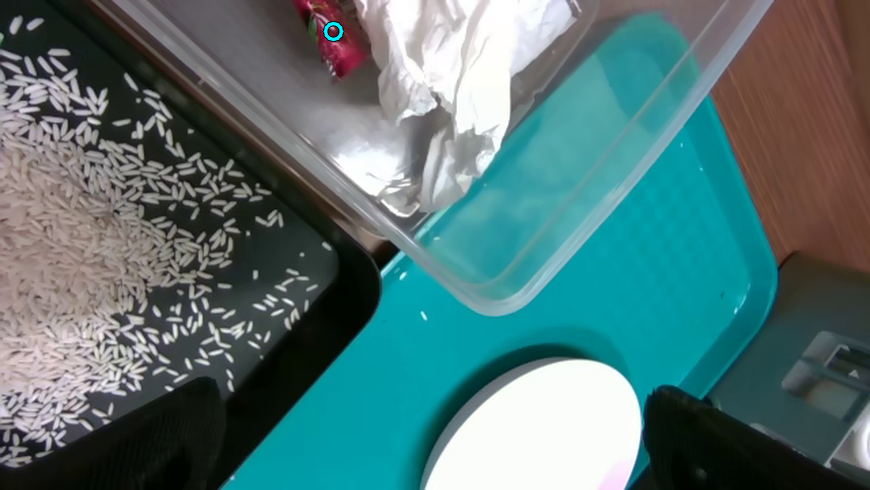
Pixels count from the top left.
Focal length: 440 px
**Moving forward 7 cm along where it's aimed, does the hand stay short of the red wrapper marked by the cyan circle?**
yes

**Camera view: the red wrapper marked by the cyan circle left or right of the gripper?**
left

